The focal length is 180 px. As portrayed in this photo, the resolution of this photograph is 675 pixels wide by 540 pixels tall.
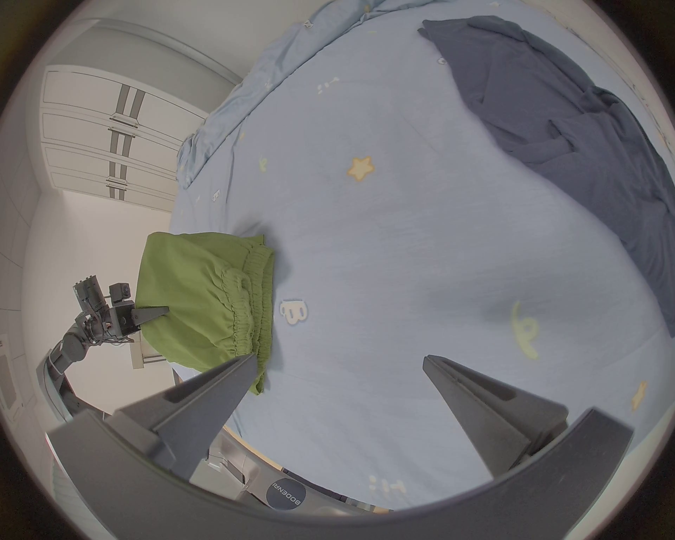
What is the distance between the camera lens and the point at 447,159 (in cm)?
14.4

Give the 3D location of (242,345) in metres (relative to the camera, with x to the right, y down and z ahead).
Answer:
(-0.129, 0.101, 0.221)

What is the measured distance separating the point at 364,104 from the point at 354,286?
0.26 meters

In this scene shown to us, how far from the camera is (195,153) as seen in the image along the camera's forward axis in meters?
0.64

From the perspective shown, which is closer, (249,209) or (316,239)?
(316,239)

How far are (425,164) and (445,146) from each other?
0.100 feet

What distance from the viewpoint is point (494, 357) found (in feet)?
0.36

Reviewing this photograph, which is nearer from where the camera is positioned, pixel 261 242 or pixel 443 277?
pixel 443 277

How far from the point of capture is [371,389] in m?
0.16

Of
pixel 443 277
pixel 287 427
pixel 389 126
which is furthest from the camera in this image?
pixel 287 427

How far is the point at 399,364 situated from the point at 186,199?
1060mm

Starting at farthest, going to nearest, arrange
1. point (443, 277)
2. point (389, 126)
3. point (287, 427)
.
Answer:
point (287, 427) > point (389, 126) > point (443, 277)

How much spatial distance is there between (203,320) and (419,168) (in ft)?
1.07

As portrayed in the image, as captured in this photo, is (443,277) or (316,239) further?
(316,239)

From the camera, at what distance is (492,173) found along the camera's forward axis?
121 millimetres

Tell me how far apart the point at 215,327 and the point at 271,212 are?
0.637ft

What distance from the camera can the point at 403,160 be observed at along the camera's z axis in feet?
0.56

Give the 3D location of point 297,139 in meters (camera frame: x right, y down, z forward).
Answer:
(-0.069, -0.226, 0.268)

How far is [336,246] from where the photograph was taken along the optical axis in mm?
204

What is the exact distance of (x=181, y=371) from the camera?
1.819 ft

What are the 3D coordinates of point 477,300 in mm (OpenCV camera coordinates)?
(114, 24, 125)

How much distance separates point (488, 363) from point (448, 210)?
0.14 meters

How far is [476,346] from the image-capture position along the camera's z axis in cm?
12.0
